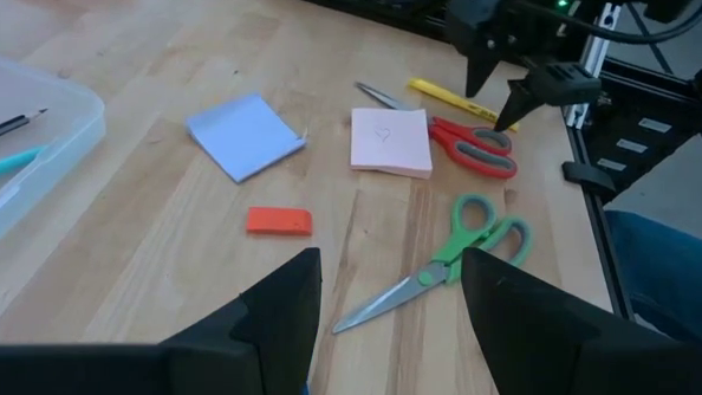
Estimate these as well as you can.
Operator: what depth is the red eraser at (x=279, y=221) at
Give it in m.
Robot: 0.295 m.
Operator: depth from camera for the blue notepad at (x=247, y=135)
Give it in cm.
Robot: 34.4 cm.
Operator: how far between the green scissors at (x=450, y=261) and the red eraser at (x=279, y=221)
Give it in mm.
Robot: 138 mm.
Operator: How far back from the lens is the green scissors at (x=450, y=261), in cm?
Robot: 30.2 cm.
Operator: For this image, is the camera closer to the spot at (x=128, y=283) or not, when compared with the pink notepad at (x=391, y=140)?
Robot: Yes.
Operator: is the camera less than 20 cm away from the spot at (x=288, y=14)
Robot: No.
